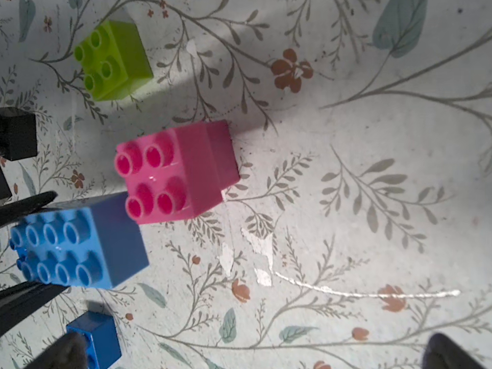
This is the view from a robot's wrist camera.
### Would moving the gripper left take it toward the lime green brick at (111, 54)?
yes

### So, are my fingers currently left of the light blue brick at (80, 245)?
no

### Which vertical direction in the image is the lime green brick at (111, 54) from the light blue brick at (80, 245)? Answer up or down.
up

